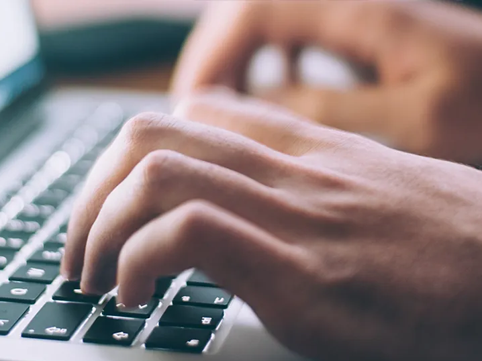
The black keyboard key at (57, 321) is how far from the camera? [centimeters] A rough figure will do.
The camera is 33 centimeters from the black keyboard key at (57, 321).
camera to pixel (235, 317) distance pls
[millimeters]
About 338 millimeters from the camera.
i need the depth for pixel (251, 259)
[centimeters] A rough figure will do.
Roughly 30 centimeters.
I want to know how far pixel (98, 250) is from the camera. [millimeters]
Looks like 329 millimeters.
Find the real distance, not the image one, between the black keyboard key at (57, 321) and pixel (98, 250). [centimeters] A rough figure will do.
~3 centimeters
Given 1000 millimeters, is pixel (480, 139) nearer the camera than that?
Yes
